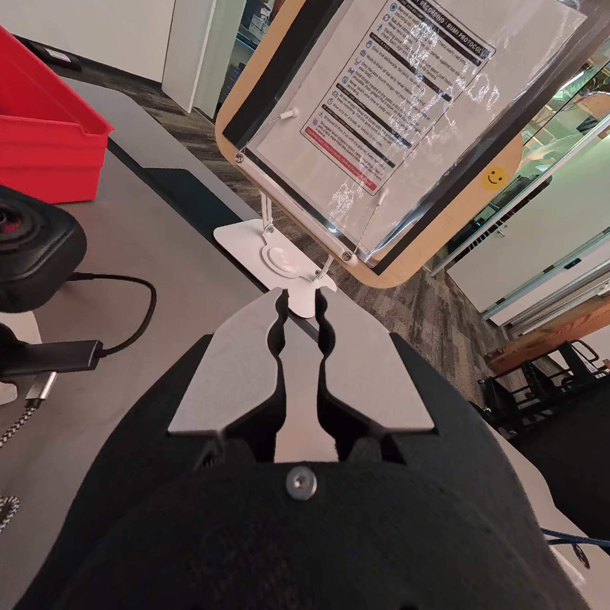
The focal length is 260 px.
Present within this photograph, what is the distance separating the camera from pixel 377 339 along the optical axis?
0.092 metres

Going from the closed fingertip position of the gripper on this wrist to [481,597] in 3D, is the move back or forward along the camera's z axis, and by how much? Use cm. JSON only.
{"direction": "back", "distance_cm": 10.7}

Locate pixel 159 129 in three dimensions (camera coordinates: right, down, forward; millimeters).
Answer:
(-319, -386, 563)

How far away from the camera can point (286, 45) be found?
1.036 ft

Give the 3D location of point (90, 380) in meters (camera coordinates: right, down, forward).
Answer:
(-0.184, 0.065, 0.220)

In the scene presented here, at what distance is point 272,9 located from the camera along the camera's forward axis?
112.36 inches

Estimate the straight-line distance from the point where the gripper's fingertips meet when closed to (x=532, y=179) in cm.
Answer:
461.6

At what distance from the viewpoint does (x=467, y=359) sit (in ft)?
8.057

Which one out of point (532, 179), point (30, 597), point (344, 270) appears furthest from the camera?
point (532, 179)

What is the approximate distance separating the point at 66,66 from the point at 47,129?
291.9 centimetres

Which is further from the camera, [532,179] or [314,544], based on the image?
[532,179]

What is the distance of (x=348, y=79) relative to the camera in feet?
0.996

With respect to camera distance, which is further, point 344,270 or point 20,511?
point 344,270

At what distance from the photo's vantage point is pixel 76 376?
21.6 cm

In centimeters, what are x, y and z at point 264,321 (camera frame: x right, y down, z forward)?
(-1.6, 0.7, 10.2)

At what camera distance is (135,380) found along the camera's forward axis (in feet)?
0.779

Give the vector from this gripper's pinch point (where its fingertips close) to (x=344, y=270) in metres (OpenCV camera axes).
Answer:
(0.356, -0.302, 2.150)

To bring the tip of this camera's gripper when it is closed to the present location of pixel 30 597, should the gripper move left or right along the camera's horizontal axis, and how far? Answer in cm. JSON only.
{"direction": "left", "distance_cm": 4.2}

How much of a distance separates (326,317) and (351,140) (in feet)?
0.983

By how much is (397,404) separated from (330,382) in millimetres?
19

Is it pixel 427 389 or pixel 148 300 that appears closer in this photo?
pixel 427 389

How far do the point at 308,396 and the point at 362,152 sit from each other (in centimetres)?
31.2

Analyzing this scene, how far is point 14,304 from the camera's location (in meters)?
0.089

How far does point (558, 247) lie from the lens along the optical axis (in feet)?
10.324

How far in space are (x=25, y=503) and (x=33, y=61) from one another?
448 millimetres

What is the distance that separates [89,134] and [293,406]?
14.77 inches

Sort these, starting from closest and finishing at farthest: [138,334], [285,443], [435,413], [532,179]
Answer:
[435,413] → [138,334] → [285,443] → [532,179]
